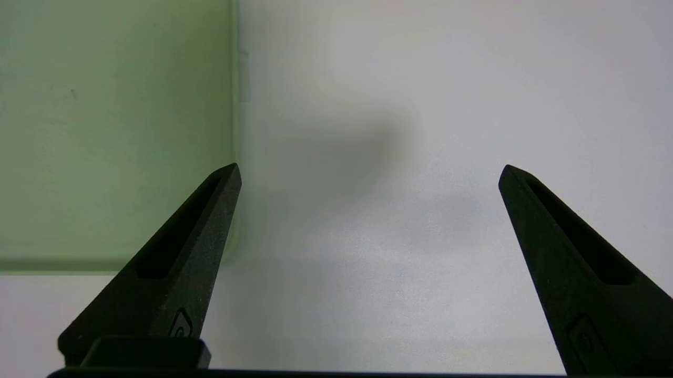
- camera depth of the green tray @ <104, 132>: 21.9 centimetres
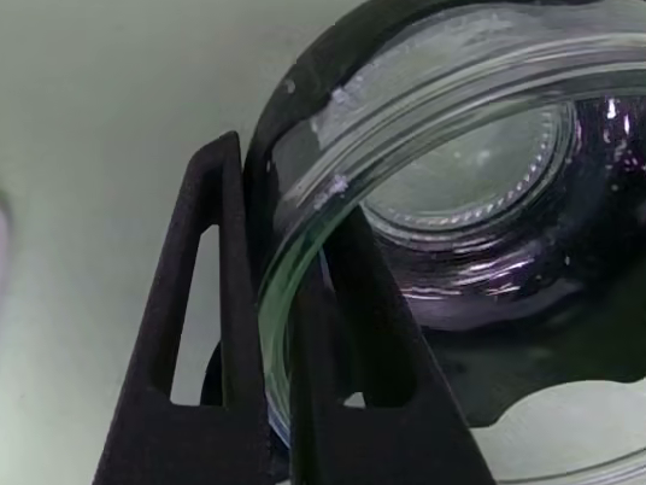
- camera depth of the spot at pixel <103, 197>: 16.6 centimetres
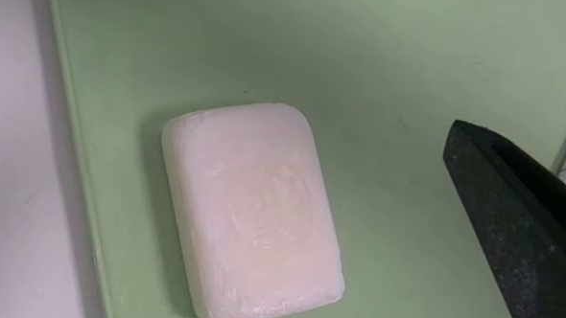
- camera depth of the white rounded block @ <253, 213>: 24.5 centimetres
